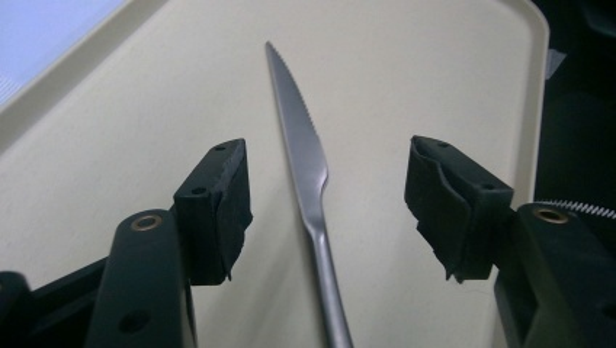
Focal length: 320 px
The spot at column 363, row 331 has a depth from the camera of 0.155 m.
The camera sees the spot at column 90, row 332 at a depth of 0.047 m.
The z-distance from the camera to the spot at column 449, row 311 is 0.170 m.
